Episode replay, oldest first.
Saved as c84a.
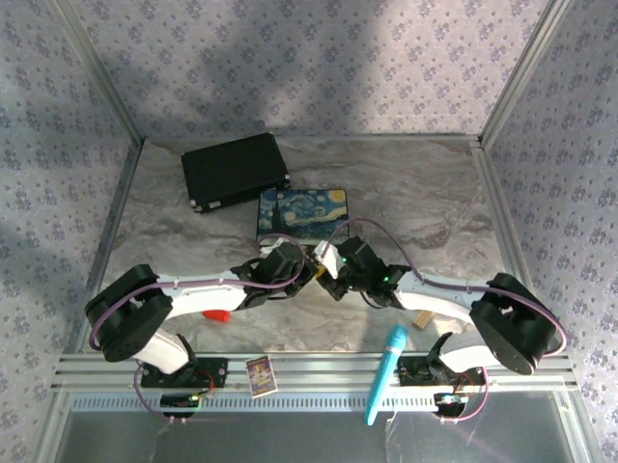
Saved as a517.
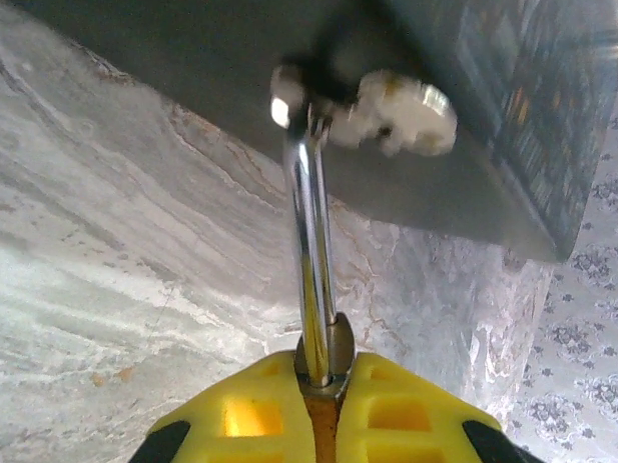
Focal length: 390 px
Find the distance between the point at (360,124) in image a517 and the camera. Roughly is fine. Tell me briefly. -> 72 millimetres from the camera.
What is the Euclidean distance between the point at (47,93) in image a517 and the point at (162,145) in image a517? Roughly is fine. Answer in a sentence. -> That's roughly 30 millimetres.
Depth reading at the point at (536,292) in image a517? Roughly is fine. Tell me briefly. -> About 476 millimetres from the camera.
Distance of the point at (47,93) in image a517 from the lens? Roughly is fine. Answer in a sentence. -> The point at (47,93) in image a517 sits about 93 millimetres away.
